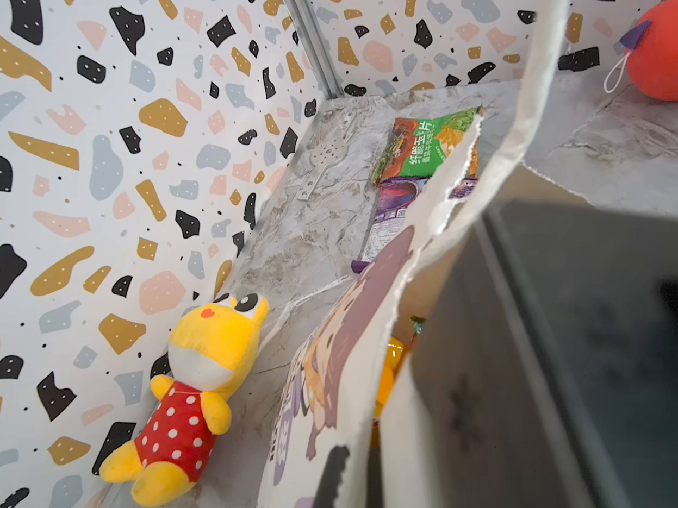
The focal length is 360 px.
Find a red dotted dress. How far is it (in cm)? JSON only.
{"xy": [175, 439], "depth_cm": 34.9}
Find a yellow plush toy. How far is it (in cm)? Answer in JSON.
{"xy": [215, 337], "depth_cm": 37.4}
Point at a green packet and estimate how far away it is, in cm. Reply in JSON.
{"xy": [422, 143], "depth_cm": 51.0}
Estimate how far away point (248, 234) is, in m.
0.599
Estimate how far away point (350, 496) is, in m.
0.076
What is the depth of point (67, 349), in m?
0.385
